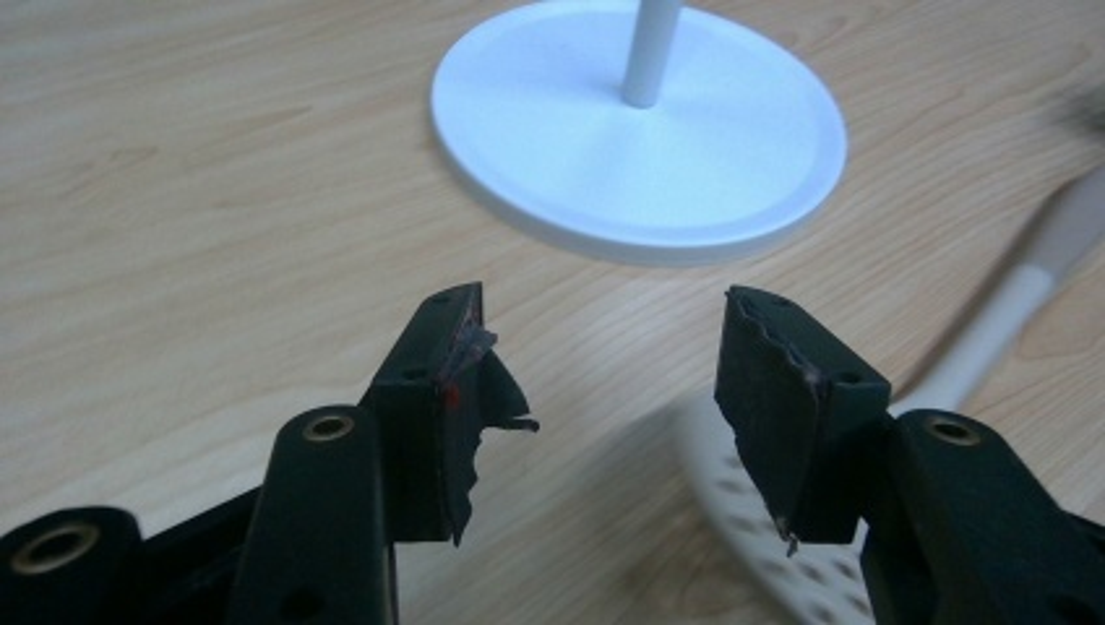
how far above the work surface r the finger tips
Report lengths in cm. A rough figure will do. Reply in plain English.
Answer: The tips are 9 cm up.
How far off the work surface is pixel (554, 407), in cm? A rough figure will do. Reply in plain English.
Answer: It's 0 cm up.
